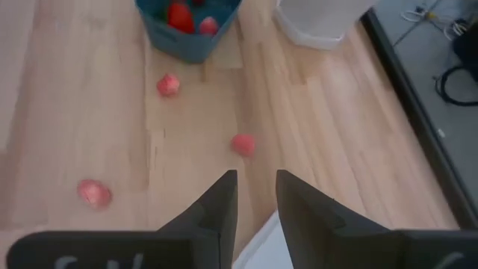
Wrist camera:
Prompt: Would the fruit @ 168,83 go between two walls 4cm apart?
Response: Yes

